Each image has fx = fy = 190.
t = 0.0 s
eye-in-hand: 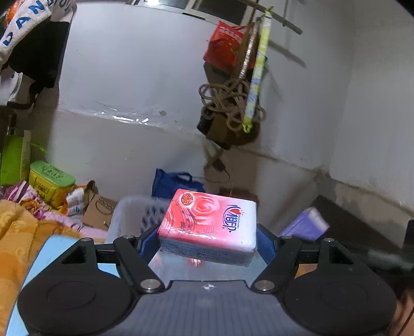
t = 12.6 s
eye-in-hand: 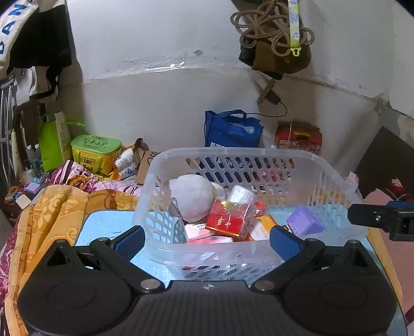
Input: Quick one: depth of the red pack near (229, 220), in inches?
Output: 9.7
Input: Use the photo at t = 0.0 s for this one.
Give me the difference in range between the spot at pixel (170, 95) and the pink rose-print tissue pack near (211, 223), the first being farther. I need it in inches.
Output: 29.5
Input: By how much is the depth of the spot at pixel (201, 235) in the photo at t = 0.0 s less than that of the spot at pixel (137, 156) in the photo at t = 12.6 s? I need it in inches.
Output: 32.8
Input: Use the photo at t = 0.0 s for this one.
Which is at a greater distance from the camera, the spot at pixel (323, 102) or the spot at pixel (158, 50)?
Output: spot at pixel (323, 102)
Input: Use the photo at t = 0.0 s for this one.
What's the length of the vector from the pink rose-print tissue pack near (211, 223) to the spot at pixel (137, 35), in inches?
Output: 41.6
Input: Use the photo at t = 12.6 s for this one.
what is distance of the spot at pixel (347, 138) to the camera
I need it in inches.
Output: 35.7
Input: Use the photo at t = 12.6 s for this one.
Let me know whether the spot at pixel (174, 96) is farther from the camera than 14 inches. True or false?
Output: true
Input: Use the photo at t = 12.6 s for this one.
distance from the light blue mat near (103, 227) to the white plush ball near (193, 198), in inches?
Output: 7.5
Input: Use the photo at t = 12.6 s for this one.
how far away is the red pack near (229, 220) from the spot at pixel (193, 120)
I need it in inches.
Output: 29.5
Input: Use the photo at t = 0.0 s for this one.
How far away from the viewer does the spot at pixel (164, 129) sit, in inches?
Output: 36.5
